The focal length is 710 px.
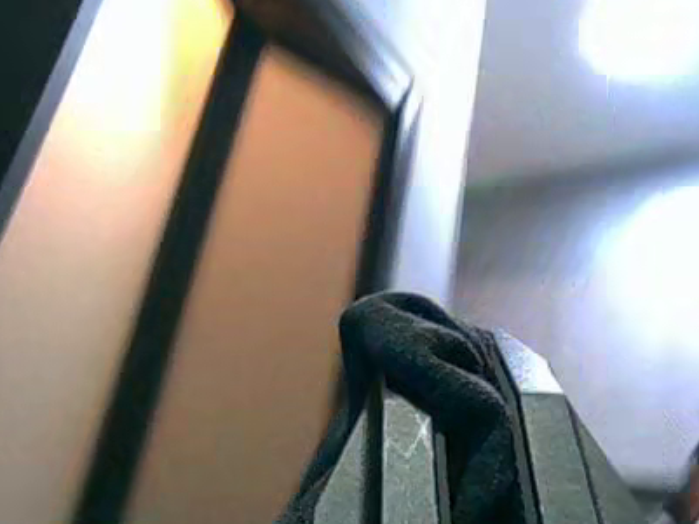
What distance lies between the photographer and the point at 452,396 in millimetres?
82

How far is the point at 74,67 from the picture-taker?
33.75 inches

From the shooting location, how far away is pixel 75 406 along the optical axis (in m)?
0.86

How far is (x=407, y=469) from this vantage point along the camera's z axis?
74 mm

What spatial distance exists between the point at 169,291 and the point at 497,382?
0.92 metres

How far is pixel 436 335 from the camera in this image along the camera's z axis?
90 mm

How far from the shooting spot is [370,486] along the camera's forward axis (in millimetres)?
73

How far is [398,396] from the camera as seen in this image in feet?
0.28

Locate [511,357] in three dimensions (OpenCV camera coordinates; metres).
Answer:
(0.021, 0.012, 0.090)

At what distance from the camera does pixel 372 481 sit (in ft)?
0.24

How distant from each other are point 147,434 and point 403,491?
912 millimetres

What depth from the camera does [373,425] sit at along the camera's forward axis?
0.08 m

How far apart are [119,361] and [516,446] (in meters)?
0.90

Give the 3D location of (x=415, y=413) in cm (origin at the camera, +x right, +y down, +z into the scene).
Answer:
(0.8, 1.8, 8.2)

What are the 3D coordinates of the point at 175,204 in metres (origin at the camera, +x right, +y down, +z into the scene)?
(-0.240, -0.080, 0.994)

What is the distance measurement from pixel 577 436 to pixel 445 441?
0.049 ft
